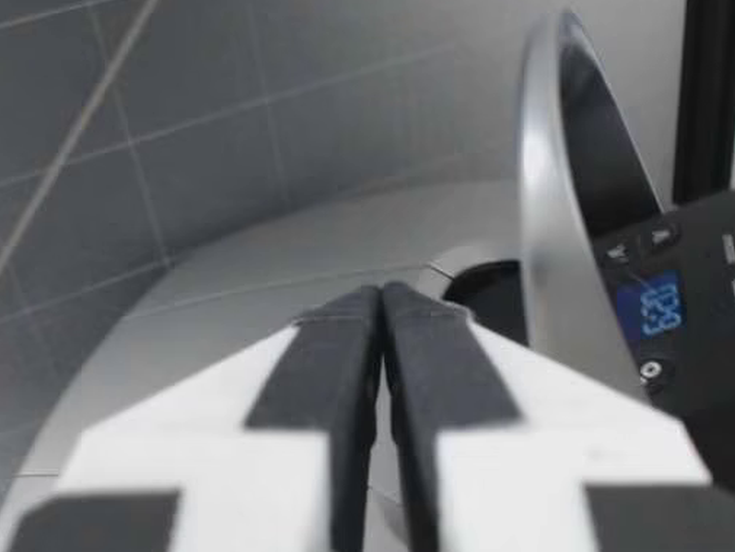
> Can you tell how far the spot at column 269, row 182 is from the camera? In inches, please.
14 inches
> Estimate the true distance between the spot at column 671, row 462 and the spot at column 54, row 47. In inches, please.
11 inches
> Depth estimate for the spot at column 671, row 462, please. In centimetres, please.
6 centimetres
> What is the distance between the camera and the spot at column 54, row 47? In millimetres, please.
297 millimetres
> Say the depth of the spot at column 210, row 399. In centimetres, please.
8 centimetres
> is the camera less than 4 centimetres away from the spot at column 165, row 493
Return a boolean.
False
